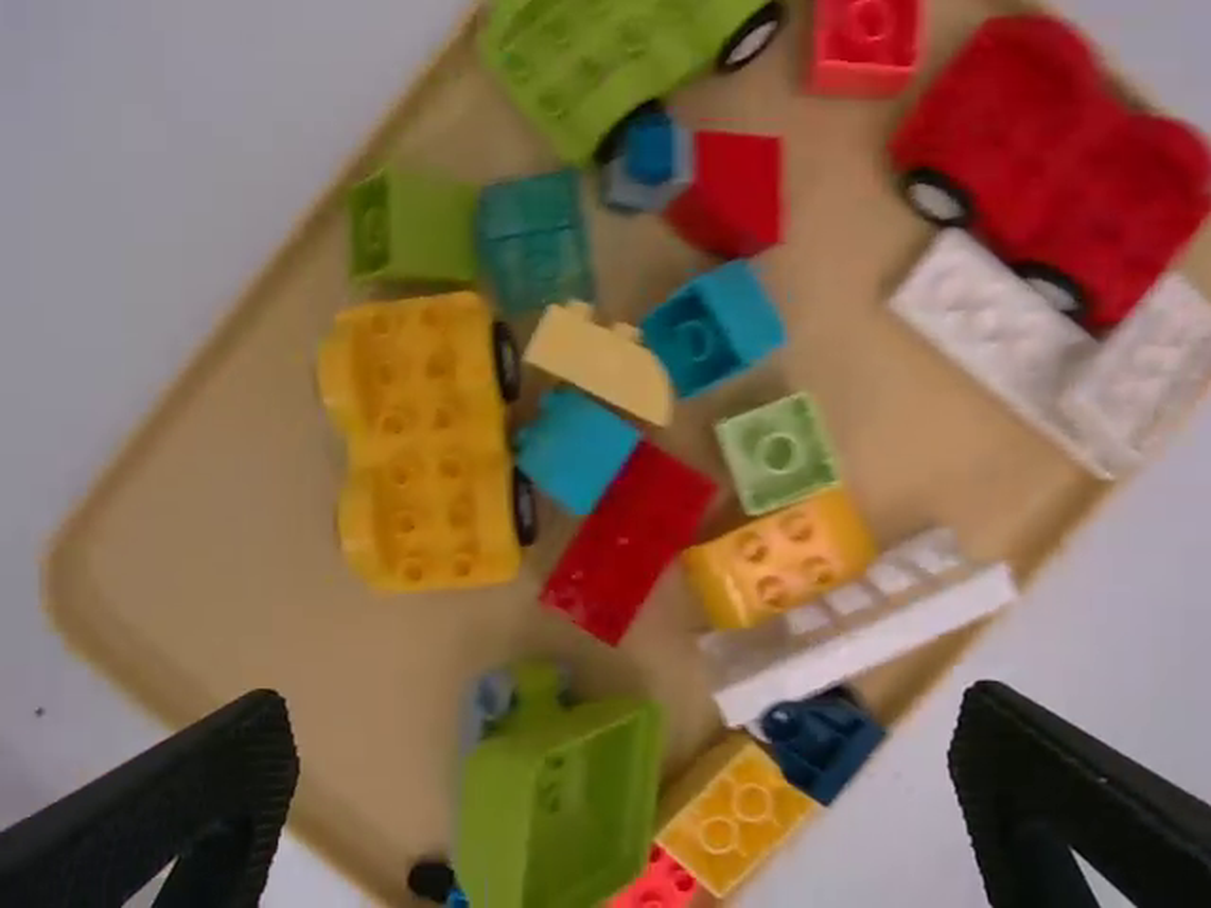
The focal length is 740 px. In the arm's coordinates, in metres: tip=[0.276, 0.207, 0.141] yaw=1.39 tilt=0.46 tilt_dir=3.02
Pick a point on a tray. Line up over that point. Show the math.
Tray: pixel (237, 613)
Going straight down, the gripper lands at: (637, 566)
Error right in the picture ≈ -0.148 m
Error up in the picture ≈ -0.021 m
Picture right, in the arm's axes = (cos(yaw), sin(yaw)) = (cos(1.39), sin(1.39)) = (0.180, 0.984)
Picture up, in the arm's axes = (-sin(yaw), cos(yaw)) = (-0.984, 0.180)
Move = error right * picture right + error up * picture up = -0.148 * (0.180, 0.984) + (-0.021) * (-0.984, 0.180) = (-0.006, -0.149) m
New position = tip + move = (0.276, 0.207) + (-0.006, -0.149) = (0.270, 0.058) m
Length of the move = sqrt((-0.006)^2 + (-0.149)^2) = 0.149 m
Lined up before the move (within 0.02 m)? 0.149 >= 0.02, so no
